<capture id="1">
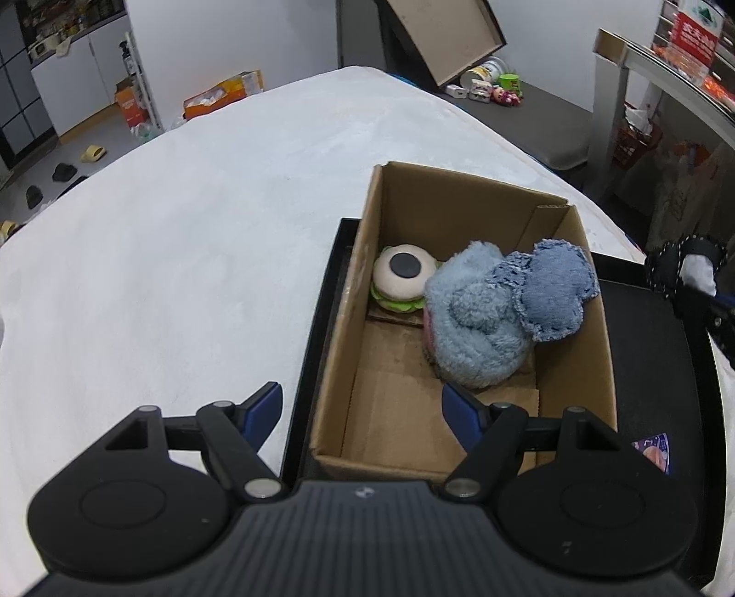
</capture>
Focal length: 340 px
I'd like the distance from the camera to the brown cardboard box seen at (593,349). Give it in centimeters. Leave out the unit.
16.6
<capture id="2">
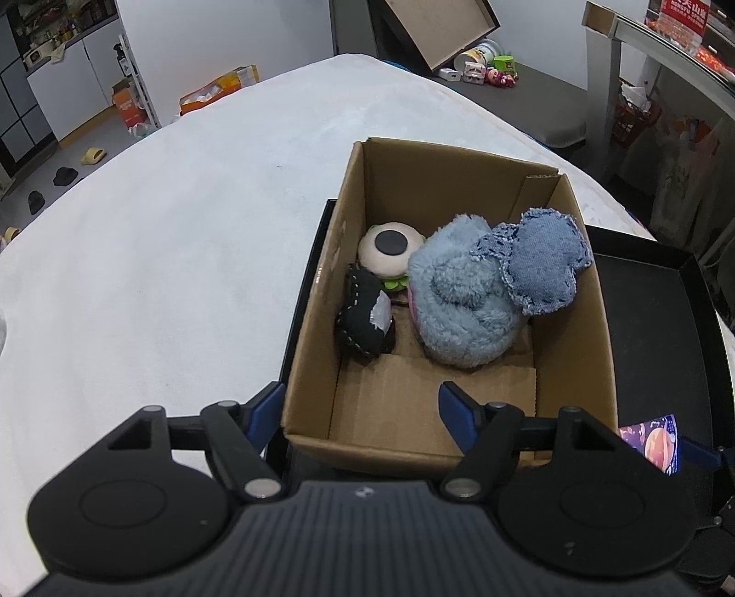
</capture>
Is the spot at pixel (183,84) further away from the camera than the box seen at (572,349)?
Yes.
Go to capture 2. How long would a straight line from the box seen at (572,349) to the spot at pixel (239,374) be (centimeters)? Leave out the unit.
22.9
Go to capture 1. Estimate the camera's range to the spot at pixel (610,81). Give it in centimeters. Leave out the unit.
28.2
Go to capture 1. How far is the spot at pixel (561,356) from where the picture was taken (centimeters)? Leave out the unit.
20.4
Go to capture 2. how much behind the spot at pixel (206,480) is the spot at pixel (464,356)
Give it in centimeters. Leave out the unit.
14.2
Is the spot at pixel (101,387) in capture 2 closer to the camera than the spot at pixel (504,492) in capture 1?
No.
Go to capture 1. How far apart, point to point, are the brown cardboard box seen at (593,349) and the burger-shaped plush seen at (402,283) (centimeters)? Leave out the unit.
13.9
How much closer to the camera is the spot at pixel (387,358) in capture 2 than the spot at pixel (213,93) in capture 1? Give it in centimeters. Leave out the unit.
78.9
